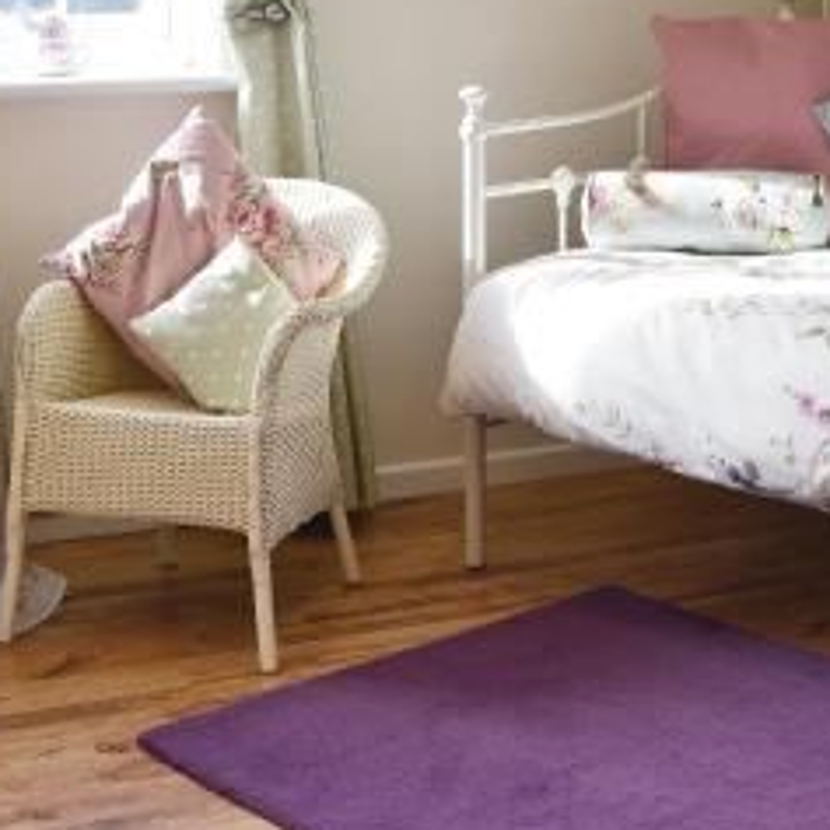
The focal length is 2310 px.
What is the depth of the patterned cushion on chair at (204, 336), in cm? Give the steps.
Opposite edges: (170, 381), (287, 286)
True size ~ 22.9 cm
Size in the image = sqrt((287 - 170)**2 + (381 - 286)**2) = 151 px
Distance = focal length * true size / size in the image = 2310 * 22.9 / 151 = 350.3 cm
